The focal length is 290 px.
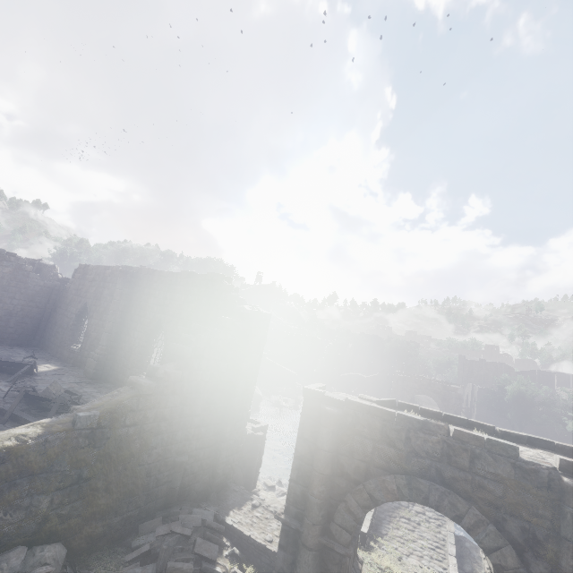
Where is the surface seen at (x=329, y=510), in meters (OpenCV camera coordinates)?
(1.21, 6.40, 8.18)

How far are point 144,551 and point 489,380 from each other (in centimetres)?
8690

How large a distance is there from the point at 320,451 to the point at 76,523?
6.51 m

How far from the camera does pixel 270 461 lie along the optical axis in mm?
22750

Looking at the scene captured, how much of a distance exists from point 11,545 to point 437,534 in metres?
17.8

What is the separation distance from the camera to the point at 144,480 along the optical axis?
29.0 feet

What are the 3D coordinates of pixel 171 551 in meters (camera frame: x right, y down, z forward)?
(-3.18, 7.35, 7.93)

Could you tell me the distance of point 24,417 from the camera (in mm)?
9727

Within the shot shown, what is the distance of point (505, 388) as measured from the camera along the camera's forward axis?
113 ft

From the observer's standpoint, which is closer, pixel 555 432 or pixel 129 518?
pixel 129 518

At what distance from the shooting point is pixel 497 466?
691cm

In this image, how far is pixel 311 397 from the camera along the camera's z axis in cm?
914

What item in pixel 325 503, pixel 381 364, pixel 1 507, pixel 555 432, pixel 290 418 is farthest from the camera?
pixel 381 364

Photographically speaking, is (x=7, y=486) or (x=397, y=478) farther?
(x=397, y=478)

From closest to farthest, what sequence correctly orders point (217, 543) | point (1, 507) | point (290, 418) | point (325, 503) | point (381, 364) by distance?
point (1, 507)
point (325, 503)
point (217, 543)
point (290, 418)
point (381, 364)

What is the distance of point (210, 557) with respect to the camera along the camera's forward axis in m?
8.22

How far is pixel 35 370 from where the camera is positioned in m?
16.1

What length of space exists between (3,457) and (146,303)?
11.1 metres

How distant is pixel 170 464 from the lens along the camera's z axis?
970 centimetres

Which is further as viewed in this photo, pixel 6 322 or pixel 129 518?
pixel 6 322

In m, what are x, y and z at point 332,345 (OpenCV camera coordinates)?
(7.29, 9.27, 45.31)

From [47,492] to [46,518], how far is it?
0.69 m

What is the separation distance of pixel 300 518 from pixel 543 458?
664 centimetres
